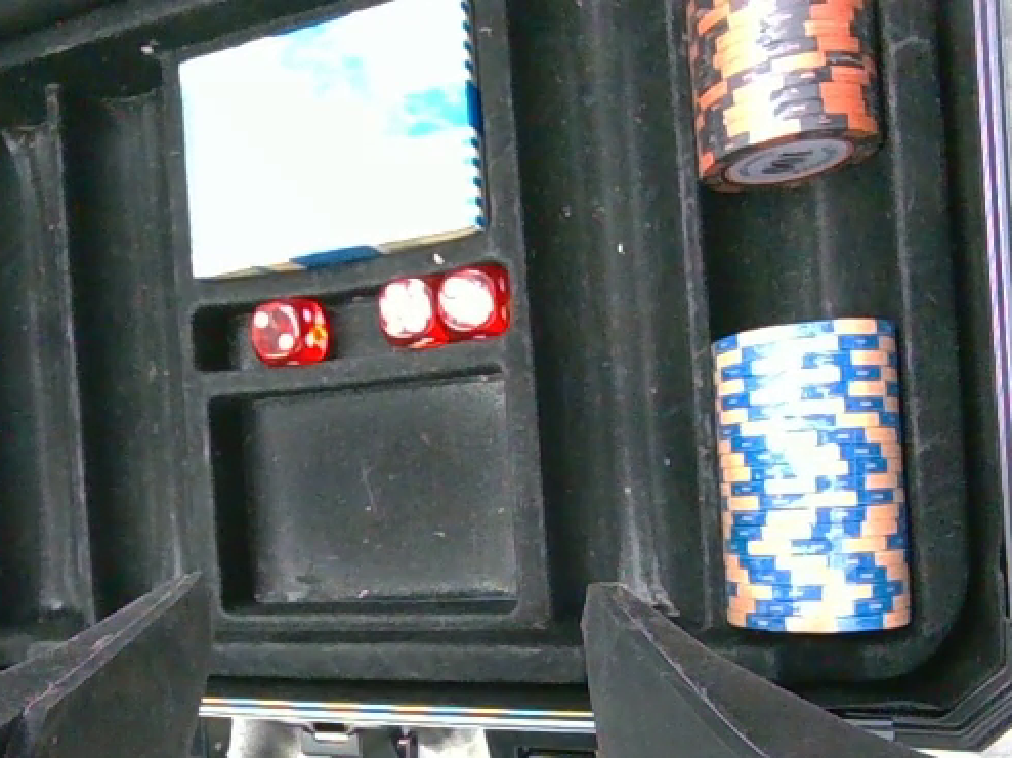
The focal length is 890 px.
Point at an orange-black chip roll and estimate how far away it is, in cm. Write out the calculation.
Position in the image: (781, 87)
Edge pixels: (694, 97), (871, 82)
Size in the image = sqrt((871 - 694)**2 + (97 - 82)**2) = 178 px
Real size ~ 3.7 cm
Depth = focal length * real size / size in the image = 890 * 3.7 / 178 = 18.5 cm
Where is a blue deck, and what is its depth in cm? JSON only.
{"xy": [332, 134], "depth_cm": 24.5}
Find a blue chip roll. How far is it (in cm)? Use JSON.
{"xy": [810, 482], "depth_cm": 18.9}
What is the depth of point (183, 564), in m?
0.294
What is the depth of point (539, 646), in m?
0.221
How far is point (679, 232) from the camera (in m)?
0.222
